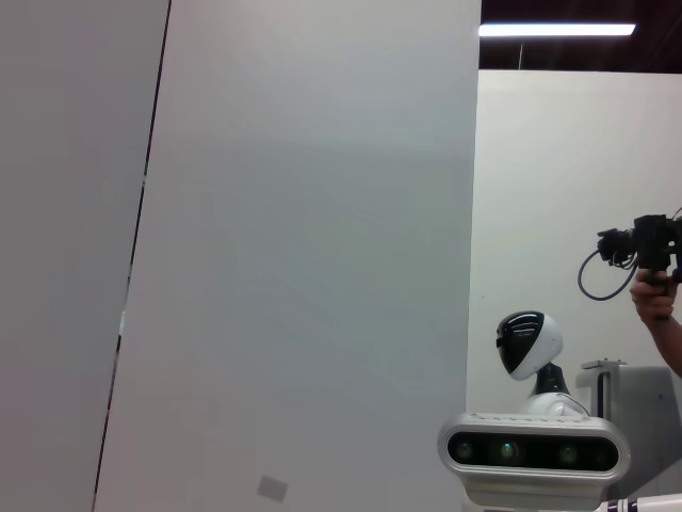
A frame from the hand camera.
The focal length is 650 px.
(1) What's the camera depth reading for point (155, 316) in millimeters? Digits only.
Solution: 759
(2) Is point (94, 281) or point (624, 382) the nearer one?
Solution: point (94, 281)
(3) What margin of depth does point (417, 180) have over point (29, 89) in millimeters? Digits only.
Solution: 188
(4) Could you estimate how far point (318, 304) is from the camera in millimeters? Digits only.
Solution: 743
